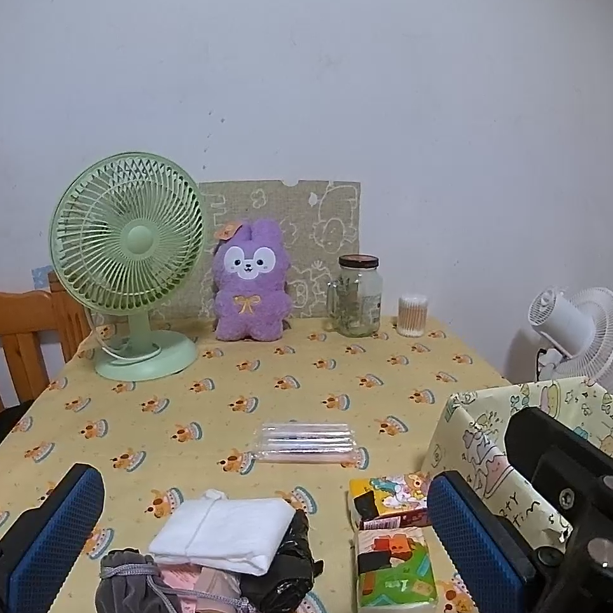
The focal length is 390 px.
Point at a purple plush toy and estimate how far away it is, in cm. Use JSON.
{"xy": [250, 265], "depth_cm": 67.8}
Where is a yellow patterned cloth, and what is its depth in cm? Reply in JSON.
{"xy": [165, 440], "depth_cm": 43.1}
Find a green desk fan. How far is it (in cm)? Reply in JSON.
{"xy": [126, 225], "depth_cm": 44.7}
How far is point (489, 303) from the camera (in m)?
0.824
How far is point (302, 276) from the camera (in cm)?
78.1
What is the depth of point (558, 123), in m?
0.641
